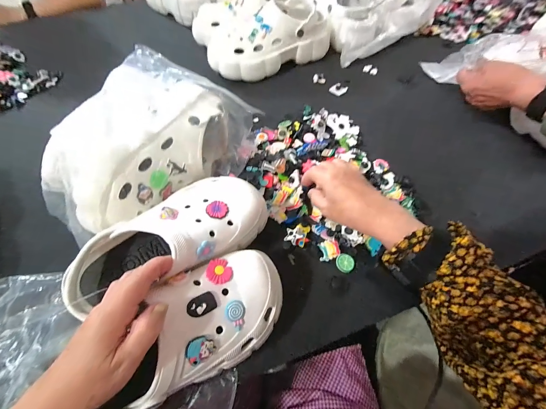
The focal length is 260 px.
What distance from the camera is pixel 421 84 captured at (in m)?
0.58

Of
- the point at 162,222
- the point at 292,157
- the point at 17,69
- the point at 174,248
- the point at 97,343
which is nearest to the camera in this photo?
the point at 97,343

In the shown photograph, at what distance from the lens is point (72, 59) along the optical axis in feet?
1.99

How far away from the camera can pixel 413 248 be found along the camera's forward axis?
10.95 inches

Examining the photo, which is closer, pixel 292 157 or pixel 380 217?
pixel 380 217

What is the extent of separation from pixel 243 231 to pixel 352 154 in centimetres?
24.7

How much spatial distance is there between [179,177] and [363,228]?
261mm

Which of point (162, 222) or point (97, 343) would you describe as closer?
point (97, 343)

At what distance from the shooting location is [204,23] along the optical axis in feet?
1.94

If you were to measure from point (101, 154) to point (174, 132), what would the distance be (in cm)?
9.3

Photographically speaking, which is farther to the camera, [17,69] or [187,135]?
[17,69]

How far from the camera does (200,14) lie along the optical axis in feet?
1.94

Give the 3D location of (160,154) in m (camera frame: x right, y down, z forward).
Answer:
(-0.151, -0.067, 0.349)

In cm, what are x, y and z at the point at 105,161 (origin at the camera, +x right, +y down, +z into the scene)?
(-20.2, -5.2, 31.2)

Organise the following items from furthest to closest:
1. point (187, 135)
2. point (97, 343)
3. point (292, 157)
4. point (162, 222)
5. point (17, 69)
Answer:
point (17, 69) → point (292, 157) → point (187, 135) → point (162, 222) → point (97, 343)

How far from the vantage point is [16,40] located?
0.63 m

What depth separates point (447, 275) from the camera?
261 millimetres

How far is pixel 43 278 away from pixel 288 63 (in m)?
0.61

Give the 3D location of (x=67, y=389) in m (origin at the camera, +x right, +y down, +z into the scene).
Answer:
(-0.148, 0.133, 0.187)

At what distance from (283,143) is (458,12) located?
27.30 inches

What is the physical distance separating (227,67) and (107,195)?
38.0 centimetres

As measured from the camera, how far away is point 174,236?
0.852ft

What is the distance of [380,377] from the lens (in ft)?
1.86
